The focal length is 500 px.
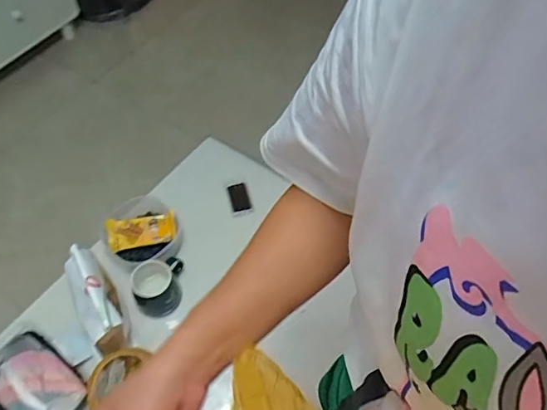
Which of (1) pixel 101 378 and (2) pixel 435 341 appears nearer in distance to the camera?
(2) pixel 435 341

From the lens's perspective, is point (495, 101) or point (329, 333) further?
point (329, 333)

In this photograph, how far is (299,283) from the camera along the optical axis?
1.377 ft

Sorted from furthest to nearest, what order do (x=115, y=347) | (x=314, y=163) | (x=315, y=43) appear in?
(x=315, y=43) > (x=115, y=347) > (x=314, y=163)

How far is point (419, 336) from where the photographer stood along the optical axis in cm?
27.8

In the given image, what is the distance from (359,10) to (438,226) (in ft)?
0.41

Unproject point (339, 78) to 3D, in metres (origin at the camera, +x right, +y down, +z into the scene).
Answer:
(0.040, -0.077, 0.305)

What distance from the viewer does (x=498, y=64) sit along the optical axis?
21.7 cm

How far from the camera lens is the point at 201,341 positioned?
0.40 m

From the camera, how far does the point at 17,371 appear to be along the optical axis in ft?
2.47

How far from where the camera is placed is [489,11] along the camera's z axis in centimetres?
21.5

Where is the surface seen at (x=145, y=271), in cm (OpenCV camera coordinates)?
(-24.7, 12.9, 95.4)

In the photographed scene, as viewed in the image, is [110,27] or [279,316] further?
[110,27]

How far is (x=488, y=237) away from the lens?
0.23m

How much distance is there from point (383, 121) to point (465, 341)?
118 mm

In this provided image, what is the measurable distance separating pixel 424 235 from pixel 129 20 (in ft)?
6.56

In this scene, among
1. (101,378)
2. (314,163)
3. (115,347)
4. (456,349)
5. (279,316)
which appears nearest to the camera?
(456,349)

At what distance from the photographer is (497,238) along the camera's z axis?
22.9 cm

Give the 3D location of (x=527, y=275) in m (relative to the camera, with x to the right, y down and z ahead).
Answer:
(0.110, 0.030, 0.219)

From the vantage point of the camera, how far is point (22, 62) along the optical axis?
1848 mm

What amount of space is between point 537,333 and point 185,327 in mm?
267

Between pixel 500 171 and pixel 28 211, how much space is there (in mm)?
1485

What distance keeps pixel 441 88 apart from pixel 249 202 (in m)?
0.90
